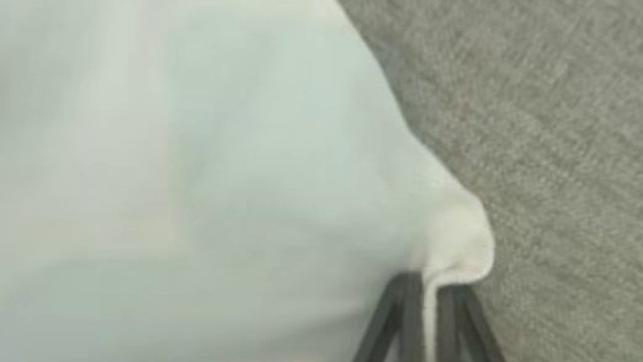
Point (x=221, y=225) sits 0.086 metres from the camera.
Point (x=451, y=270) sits 0.087 metres from the camera.
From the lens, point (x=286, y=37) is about 0.087 metres away.
